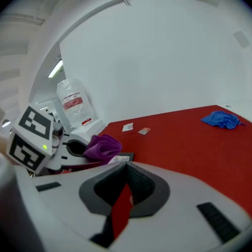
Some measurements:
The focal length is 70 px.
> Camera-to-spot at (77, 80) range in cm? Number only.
55.6
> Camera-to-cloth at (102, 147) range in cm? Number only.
16.4
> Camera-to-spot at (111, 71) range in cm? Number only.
59.8
